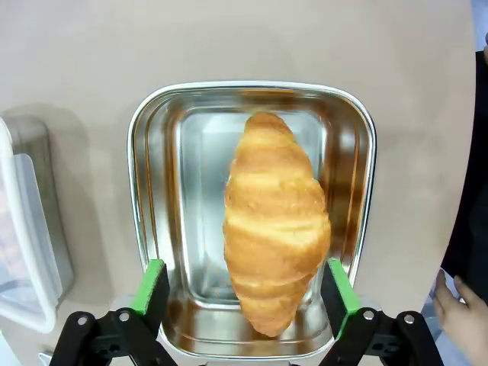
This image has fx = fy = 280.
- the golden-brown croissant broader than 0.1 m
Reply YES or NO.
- NO.
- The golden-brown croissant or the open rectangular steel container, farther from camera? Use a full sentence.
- Of the golden-brown croissant and the open rectangular steel container, the camera is farther from the open rectangular steel container.
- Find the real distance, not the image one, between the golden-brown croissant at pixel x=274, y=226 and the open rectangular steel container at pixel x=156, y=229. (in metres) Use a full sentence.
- The distance separating the golden-brown croissant and the open rectangular steel container is roughly 0.074 m.
